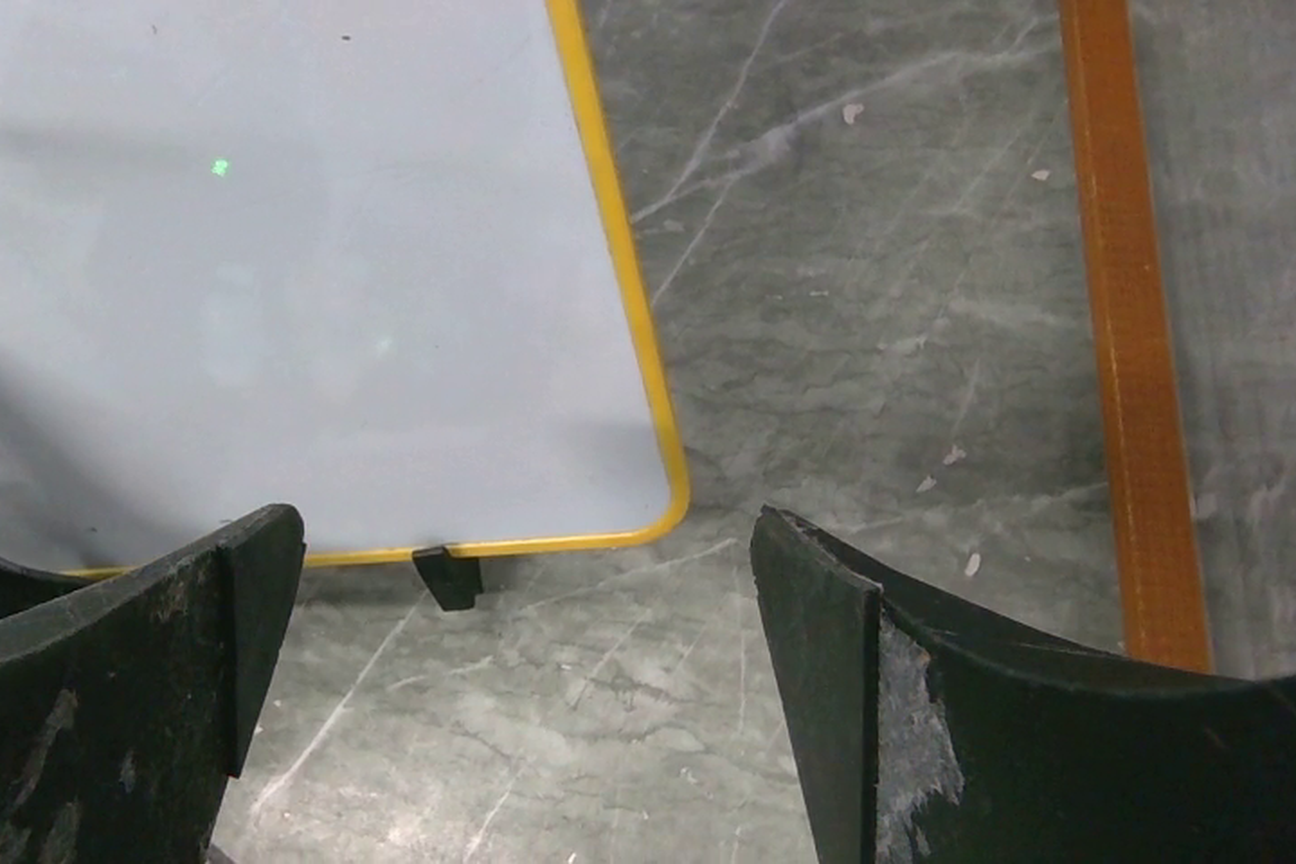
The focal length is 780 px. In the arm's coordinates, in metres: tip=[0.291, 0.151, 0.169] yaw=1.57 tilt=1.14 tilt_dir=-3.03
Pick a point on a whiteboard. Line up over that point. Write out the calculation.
Whiteboard: at (209, 265)
Where the gripper would land: (644, 582)
Error right in the image ≈ -0.101 m
Error up in the image ≈ 0.080 m
Image right, in the arm's axes = (cos(yaw), sin(yaw)) = (cos(1.57), sin(1.57)) = (0.001, 1.000)
Image up, in the arm's axes = (-sin(yaw), cos(yaw)) = (-1.000, 0.001)
Move = error right × image right + error up × image up = -0.101 × (0.001, 1.000) + 0.080 × (-1.000, 0.001) = (-0.080, -0.101) m
New position = tip + move = (0.291, 0.151) + (-0.080, -0.101) = (0.211, 0.050) m
Distance to move = √((-0.080)² + (-0.101)²) = 0.129 m
Already lined up (within 0.02 m)? 0.129 ≥ 0.02, so no
